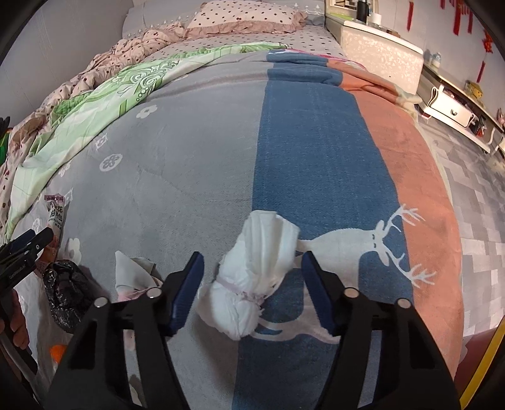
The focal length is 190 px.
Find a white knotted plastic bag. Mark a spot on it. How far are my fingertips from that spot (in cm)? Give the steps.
Where the fingertips would meet: pixel (255, 258), depth ≈ 12.9 cm
White knotted plastic bag: pixel (253, 269), depth ≈ 9.6 cm
Ahead = object depth − fingertip depth = 9.6 − 12.9 = -3.3 cm
Right of the fingertips ≈ -0.1 cm
Down from the fingertips ≈ -0.3 cm
Straight-line distance = √(ahead² + right² + down²) = √((-3.3)² + (-0.1)² + (-0.3)²) = 3.3 cm
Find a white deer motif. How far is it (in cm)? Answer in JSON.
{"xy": [339, 249], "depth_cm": 12.8}
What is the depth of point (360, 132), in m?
0.187
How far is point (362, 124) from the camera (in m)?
0.194
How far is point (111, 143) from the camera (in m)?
0.263
